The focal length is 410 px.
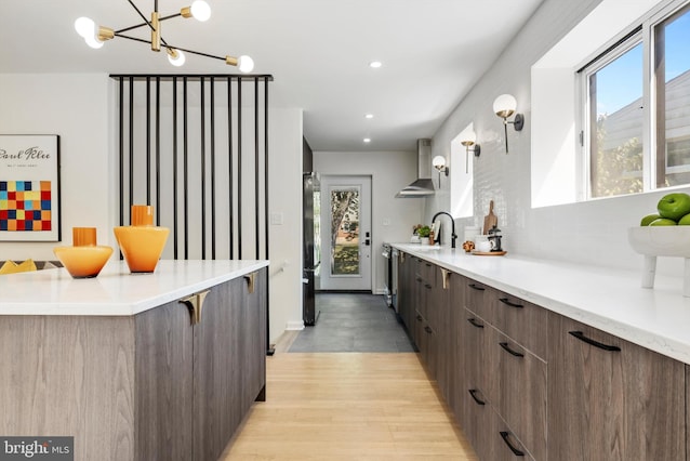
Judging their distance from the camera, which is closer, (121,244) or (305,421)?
(121,244)

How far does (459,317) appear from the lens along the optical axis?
6.72 ft

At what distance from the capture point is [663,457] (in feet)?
2.26

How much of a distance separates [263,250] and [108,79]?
2.18 metres

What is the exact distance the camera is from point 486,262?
91.2 inches

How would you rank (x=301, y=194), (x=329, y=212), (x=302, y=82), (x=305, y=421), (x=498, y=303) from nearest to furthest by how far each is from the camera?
(x=498, y=303)
(x=305, y=421)
(x=302, y=82)
(x=301, y=194)
(x=329, y=212)

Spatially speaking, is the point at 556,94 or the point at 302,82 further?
the point at 302,82

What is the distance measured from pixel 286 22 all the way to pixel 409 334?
2.91m

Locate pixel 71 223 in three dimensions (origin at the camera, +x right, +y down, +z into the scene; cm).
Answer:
(-246, -6, 366)

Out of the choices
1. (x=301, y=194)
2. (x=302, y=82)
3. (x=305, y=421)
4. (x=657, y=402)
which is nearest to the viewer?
(x=657, y=402)

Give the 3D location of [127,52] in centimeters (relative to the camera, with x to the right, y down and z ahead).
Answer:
(-168, -137, 313)

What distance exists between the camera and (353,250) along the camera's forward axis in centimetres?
711

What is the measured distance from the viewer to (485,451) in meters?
1.62

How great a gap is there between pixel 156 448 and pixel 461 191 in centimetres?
429

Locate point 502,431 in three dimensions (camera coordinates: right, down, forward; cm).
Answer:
(56, 71, 144)

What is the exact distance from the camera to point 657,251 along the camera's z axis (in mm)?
1066

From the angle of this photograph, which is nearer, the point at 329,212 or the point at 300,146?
the point at 300,146

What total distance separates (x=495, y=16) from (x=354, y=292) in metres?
5.17

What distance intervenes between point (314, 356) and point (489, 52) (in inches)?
110

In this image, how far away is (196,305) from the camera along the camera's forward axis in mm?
1415

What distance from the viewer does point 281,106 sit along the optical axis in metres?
4.53

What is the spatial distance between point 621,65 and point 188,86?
3.54m

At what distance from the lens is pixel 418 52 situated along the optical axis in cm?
305
